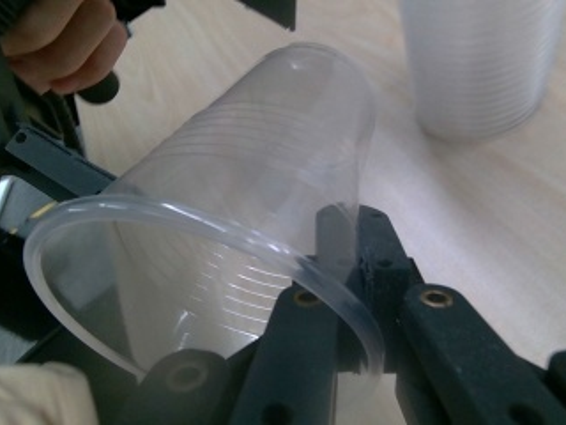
1. the depth at pixel (x=91, y=78)? Use cm. Reply in plain English.
As far as I can tell, pixel (x=91, y=78) is 18.5 centimeters from the camera.
2. What's the distance to pixel (x=520, y=225) from the camera position? Use cm. Reply in plain English.
Relative to the camera, pixel (x=520, y=225) sits at a depth of 16.9 centimeters.
3. Give me the depth of pixel (x=313, y=310). Use cm. Reply in plain English.
The camera sees pixel (x=313, y=310) at a depth of 6.9 centimeters.
4. How far does the camera sit from pixel (x=508, y=271)? Use cm. Reply in plain English.
Pixel (x=508, y=271) lies at roughly 16.2 centimeters from the camera.
5. I'd like the distance from the camera to pixel (x=397, y=282). Use cm. Reply in plain English.
Measured from the camera, pixel (x=397, y=282) is 7.9 centimeters away.
6. How far away does pixel (x=416, y=335) sit from the point where this was shot? Use cm. Reply in plain English.
The range from the camera to pixel (x=416, y=335) is 6.6 centimeters.
7. Distance from pixel (x=508, y=271) to pixel (x=397, y=282)? Use cm. Reply in plain English.
The vector from pixel (x=397, y=282) to pixel (x=508, y=271) has a length of 11.3 centimeters.
8. Judging from the image, how far is pixel (x=520, y=225) from pixel (x=91, y=78)? Use cm. Reply in plain English.
In the real scene, pixel (x=520, y=225) and pixel (x=91, y=78) are separated by 21.1 centimeters, point to point.
